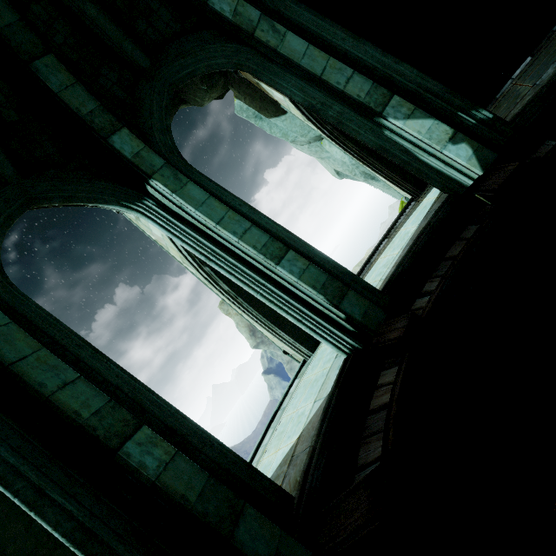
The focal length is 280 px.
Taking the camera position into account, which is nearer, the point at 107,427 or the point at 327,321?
the point at 107,427

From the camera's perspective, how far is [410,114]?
4605 millimetres

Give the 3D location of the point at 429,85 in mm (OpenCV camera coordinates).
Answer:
(2503, -3177, 4590)

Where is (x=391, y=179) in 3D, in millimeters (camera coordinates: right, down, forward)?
(3291, -2862, 8070)

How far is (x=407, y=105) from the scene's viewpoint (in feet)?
15.0

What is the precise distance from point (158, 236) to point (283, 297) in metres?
4.12

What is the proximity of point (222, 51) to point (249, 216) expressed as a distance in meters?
3.22

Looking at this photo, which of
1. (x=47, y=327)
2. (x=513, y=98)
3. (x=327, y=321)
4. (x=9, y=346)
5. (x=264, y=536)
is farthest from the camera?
(x=513, y=98)

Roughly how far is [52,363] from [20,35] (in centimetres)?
473

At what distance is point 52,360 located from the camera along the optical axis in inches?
106

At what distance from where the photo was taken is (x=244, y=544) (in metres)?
2.30

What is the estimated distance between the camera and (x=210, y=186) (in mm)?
5191

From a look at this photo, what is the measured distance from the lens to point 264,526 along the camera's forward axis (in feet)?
8.12

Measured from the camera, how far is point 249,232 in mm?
4727

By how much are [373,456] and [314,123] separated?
23.9 feet

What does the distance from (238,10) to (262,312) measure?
6.30 meters

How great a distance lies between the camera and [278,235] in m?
4.93

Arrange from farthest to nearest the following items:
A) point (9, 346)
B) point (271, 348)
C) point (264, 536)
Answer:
point (271, 348) > point (9, 346) > point (264, 536)

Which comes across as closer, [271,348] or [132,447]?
[132,447]

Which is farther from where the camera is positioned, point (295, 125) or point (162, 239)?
point (295, 125)

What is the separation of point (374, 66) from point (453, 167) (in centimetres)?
216

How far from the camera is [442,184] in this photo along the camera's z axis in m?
4.96

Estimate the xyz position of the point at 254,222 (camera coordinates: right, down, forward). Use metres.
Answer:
(-0.41, -0.99, 5.00)
